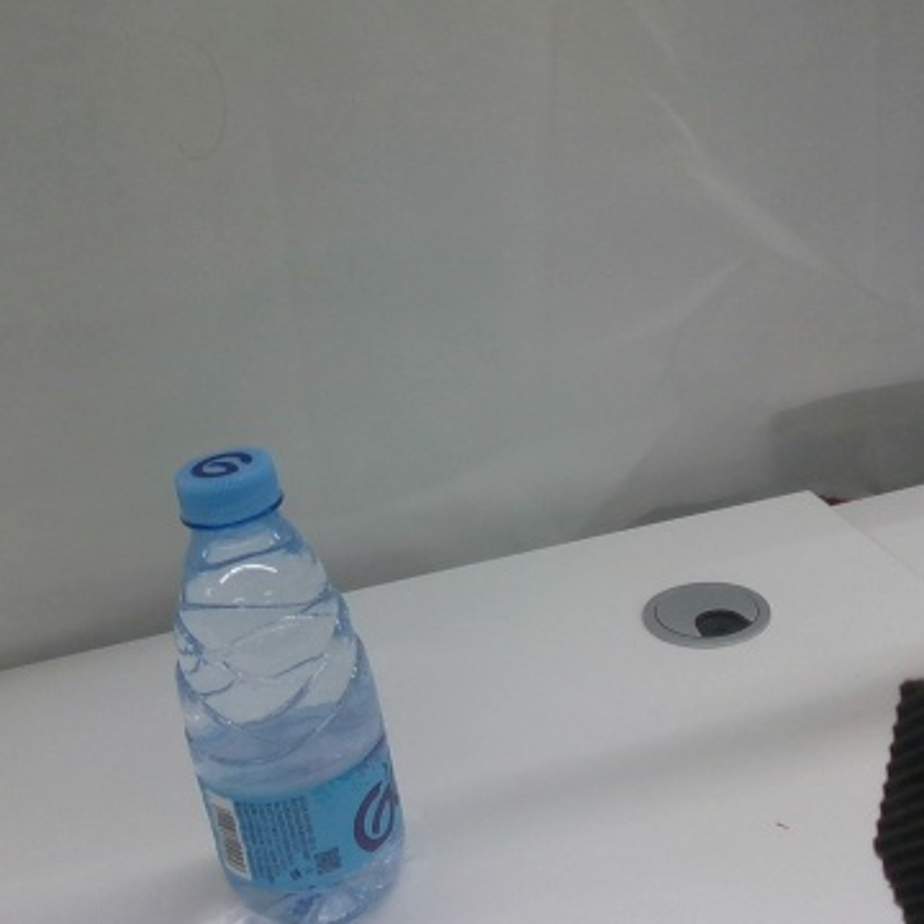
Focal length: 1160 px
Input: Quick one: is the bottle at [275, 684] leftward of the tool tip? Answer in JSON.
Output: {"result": true}
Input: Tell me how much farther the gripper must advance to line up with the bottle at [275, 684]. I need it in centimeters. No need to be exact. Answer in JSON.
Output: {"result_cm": 22}
